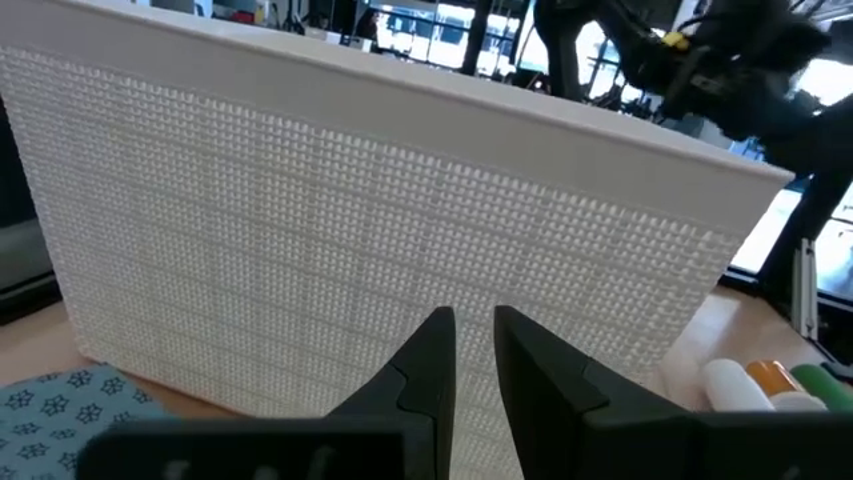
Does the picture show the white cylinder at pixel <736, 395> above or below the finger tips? Below.
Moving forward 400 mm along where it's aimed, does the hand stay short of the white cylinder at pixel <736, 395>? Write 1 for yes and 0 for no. 0
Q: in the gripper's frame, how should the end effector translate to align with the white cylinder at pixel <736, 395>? 242 mm right and 182 mm down.
